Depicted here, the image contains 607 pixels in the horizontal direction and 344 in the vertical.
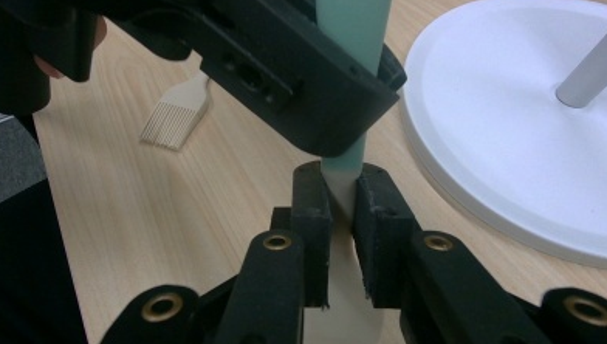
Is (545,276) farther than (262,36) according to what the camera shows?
Yes

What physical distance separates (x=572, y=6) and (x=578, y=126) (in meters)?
0.116

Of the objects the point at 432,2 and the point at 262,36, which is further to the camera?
the point at 432,2

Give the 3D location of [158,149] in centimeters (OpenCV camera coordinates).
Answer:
(-9.3, -1.4, 21.6)

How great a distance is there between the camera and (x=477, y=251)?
172mm

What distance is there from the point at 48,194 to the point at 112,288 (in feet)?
0.554

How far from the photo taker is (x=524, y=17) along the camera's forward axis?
244mm

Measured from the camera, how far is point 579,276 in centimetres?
16.4

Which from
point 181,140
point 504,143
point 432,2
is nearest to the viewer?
point 504,143

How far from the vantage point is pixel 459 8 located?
25.3 centimetres

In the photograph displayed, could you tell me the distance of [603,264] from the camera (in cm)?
16.1

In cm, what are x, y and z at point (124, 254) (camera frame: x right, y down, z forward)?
(-9.6, 4.5, 18.2)

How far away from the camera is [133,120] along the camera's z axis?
0.229m

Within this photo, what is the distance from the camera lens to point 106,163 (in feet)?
0.697

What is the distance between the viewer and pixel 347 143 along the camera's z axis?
0.081 meters

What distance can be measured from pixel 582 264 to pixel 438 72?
13.6cm

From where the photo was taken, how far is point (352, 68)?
70mm

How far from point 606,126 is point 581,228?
74 millimetres

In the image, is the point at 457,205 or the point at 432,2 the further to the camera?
the point at 432,2

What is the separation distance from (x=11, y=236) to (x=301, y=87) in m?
0.306

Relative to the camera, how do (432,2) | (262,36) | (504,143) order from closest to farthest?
1. (262,36)
2. (504,143)
3. (432,2)

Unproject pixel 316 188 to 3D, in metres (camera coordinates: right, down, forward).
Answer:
(0.003, 0.004, 0.087)
